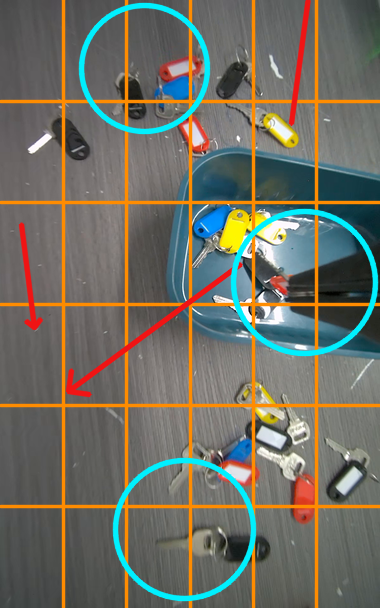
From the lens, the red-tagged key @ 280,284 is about 22.8 centimeters away.
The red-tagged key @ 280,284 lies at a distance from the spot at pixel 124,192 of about 18.7 centimeters.
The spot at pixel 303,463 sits 22.8 centimeters from the camera.
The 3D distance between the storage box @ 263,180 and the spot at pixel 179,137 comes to 11.2 centimeters.
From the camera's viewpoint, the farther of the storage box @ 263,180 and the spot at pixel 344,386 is the spot at pixel 344,386.
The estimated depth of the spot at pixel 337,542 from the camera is 22.6 centimeters.
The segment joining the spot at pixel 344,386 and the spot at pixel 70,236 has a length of 33.1 centimeters.
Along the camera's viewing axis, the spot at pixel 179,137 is 24.7 centimeters out.
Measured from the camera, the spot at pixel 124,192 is 23.5 centimeters away.
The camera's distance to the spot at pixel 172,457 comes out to 21.6 centimeters.
